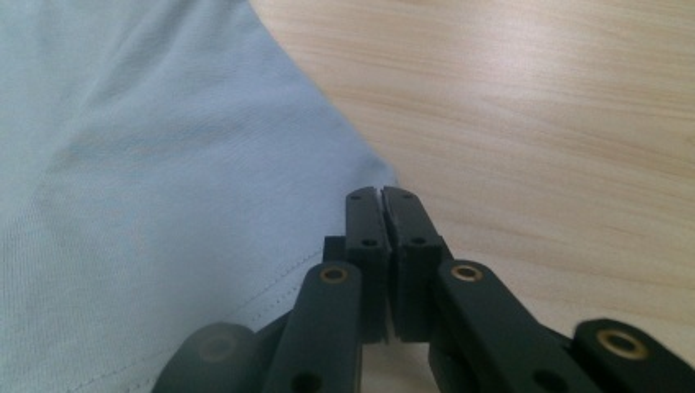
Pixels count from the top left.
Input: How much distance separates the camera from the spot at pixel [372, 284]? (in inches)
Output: Somewhere near 3.0 inches.
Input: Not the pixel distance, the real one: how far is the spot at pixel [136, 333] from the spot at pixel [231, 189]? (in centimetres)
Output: About 5.2 centimetres.
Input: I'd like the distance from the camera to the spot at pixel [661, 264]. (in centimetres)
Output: Depth: 10.8 centimetres.
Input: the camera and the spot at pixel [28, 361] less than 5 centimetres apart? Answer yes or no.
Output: No
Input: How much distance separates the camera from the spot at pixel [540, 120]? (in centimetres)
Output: It's about 13.6 centimetres away.
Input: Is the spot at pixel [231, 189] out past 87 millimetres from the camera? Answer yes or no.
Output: Yes
